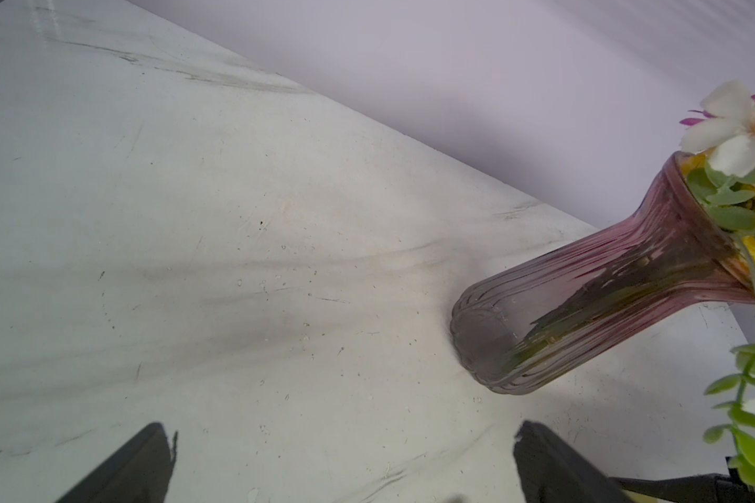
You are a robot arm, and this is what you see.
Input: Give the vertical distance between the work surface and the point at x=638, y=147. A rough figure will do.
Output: 128 mm
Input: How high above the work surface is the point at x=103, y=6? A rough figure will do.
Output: 0 mm
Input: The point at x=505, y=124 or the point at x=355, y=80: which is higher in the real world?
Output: the point at x=505, y=124
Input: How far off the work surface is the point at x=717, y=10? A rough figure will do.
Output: 271 mm
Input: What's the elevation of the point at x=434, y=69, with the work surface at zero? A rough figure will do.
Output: 89 mm
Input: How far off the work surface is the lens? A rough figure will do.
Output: 282 mm
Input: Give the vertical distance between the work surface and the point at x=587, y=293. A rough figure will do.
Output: 134 mm
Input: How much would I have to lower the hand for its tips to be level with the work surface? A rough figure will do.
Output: 183 mm
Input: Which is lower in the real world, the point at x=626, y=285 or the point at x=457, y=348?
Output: the point at x=457, y=348
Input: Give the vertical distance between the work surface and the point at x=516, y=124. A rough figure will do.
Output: 79 mm
